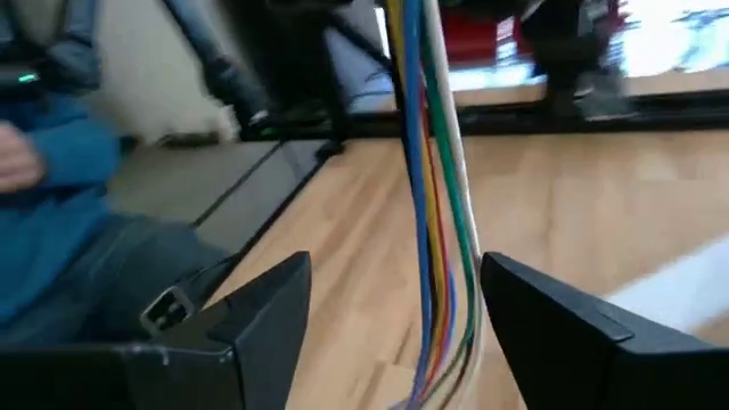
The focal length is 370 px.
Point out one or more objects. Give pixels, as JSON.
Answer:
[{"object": "coloured strands", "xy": [427, 171]}]

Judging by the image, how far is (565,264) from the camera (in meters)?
0.338

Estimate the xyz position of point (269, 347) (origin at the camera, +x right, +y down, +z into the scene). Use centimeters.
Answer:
(-1.8, 2.7, 7.0)

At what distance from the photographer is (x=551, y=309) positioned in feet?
0.238

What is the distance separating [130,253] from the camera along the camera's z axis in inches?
17.77

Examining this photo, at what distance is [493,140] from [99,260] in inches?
21.34

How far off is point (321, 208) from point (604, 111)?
40.3 cm

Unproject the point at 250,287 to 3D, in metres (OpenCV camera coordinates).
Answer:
(-0.025, 0.017, 0.078)

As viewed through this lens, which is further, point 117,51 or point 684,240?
point 117,51

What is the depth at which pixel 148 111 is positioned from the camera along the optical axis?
253.5 cm

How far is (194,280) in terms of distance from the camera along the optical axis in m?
0.423

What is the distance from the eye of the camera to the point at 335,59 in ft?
1.845

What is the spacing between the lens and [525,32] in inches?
17.91

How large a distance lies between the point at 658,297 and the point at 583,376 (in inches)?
11.79

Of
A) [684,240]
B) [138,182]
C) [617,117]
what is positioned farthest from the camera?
[138,182]

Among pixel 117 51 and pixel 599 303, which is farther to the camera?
pixel 117 51

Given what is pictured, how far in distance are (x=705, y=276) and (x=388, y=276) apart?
26.6 centimetres

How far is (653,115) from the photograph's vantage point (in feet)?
1.513
